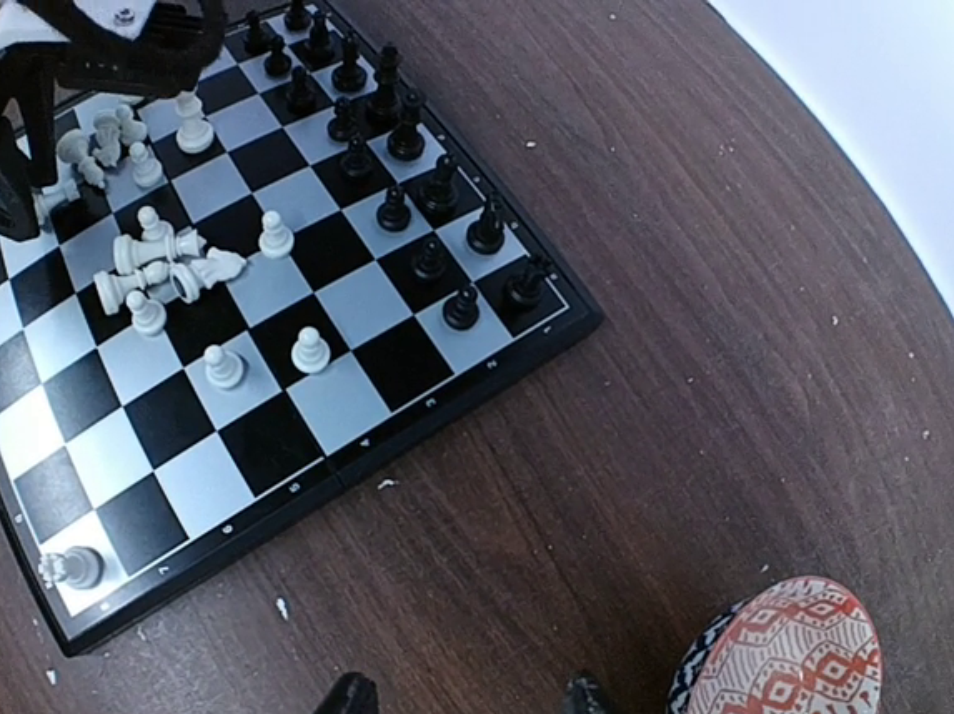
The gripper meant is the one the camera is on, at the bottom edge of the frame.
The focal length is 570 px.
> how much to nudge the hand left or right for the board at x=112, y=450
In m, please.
left by 0.145
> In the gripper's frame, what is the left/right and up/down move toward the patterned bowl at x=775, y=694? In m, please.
right by 0.154 / down by 0.138
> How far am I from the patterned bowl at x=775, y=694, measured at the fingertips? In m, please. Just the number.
0.222
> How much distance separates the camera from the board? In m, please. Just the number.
0.202
